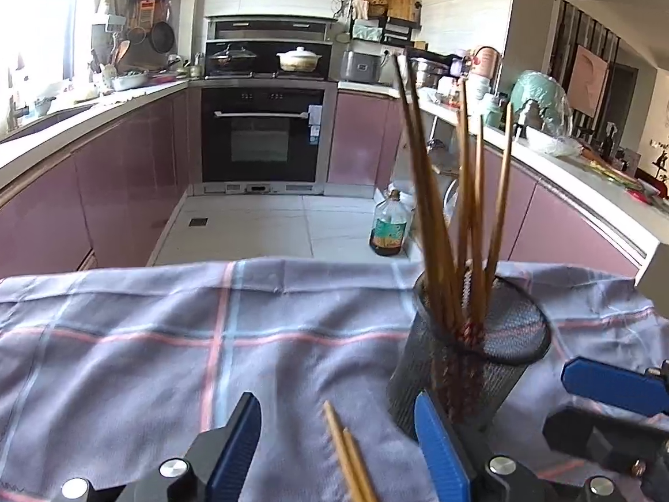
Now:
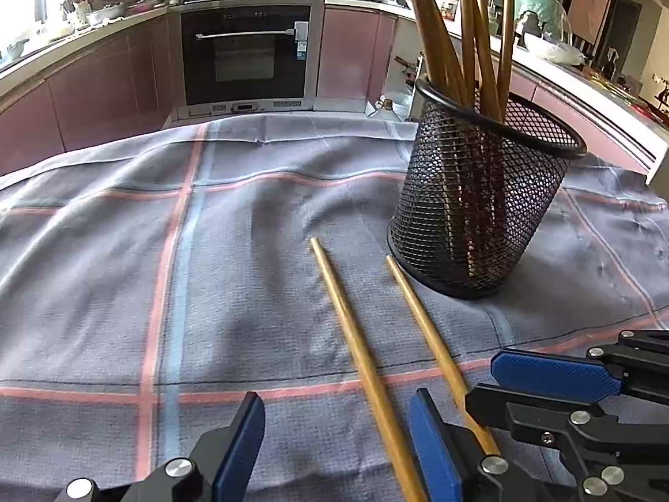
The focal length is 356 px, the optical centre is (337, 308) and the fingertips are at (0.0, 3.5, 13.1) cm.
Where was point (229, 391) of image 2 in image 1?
out of view
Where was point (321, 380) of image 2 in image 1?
out of view
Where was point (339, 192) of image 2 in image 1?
[347, 354]
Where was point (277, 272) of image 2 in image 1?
[297, 432]
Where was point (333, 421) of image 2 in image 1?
out of view
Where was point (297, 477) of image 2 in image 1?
out of view
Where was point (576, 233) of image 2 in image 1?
[553, 371]
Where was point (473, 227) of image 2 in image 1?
[454, 398]
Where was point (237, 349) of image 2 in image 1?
[268, 496]
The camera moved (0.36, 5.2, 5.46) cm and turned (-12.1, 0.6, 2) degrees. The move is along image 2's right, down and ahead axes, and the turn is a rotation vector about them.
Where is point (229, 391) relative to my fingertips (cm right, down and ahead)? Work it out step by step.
In image 1: out of view, so can't triangulate
Depth ~ 13.6 cm
Right of the camera ~ -4.3 cm
Down from the camera ~ 3.3 cm
From the fingertips = (right, down, depth) - fingertips = (-4.3, 3.3, 13.6) - (0.0, 3.5, 13.1) = (-4.3, -0.2, 0.5) cm
Would the fingertips close on that exact spot? maybe
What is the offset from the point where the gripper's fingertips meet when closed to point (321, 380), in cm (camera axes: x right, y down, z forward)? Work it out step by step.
In image 1: out of view, so can't triangulate
Depth ~ 14.5 cm
Right of the camera = (x - centre x) * depth / focal length = (321 - 337) * 14.5 / 356 = -0.7 cm
Down from the camera = (y - centre y) * depth / focal length = (380 - 308) * 14.5 / 356 = 2.9 cm
From the fingertips = (right, down, depth) - fingertips = (-0.7, 2.9, 14.5) - (0.0, 3.5, 13.1) = (-0.7, -0.6, 1.4) cm
Would the fingertips close on that exact spot? no
